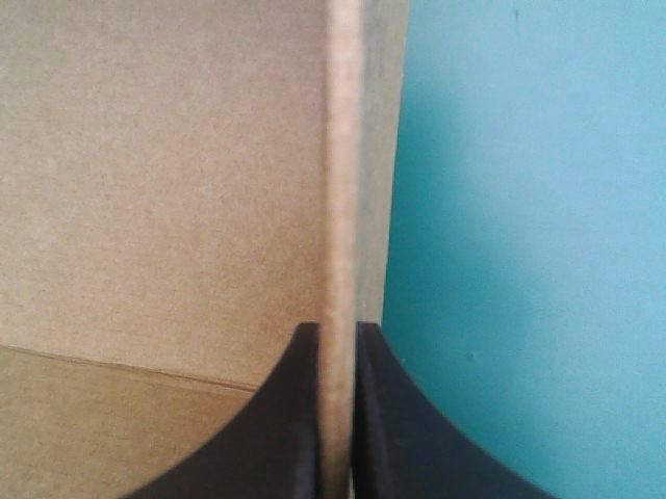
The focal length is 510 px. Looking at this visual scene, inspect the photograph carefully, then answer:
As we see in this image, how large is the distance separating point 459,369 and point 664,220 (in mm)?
121

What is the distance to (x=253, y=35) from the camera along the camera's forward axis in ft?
0.554

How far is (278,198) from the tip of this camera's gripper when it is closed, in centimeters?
7.2

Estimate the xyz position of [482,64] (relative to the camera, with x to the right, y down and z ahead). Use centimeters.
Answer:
(7.7, -8.2, 26.4)

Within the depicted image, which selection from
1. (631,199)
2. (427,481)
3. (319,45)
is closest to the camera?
(427,481)

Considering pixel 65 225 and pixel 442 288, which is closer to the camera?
pixel 65 225

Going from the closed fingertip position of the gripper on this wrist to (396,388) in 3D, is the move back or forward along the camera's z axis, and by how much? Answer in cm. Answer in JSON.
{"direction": "back", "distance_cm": 3.3}

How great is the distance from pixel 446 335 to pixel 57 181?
194mm

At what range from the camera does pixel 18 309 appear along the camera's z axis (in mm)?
213

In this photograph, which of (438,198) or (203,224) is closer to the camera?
(203,224)

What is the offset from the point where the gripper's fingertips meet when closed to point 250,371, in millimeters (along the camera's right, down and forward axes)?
(-31, 22, 67)

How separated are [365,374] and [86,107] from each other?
150mm

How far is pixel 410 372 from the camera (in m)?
0.275

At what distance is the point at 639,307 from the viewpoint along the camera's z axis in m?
0.246

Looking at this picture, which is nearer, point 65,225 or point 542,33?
point 65,225

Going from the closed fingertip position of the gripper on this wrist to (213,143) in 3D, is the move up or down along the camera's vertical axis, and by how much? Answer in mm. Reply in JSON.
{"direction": "up", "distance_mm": 61}

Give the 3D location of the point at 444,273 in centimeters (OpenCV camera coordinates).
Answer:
(5.9, 2.6, 27.0)

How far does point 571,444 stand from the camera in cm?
25.3

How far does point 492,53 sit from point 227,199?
0.534 ft

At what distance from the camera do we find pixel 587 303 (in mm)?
252

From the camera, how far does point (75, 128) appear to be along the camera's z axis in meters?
0.190

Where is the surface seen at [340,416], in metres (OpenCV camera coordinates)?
(0.002, 0.035, 0.095)

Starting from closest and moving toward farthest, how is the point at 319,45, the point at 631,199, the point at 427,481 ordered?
the point at 427,481
the point at 319,45
the point at 631,199

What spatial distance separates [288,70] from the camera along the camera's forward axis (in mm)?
168

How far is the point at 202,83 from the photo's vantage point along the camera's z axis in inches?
6.94

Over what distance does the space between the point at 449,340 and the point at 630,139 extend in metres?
0.131

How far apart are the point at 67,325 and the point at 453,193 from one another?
0.189 m
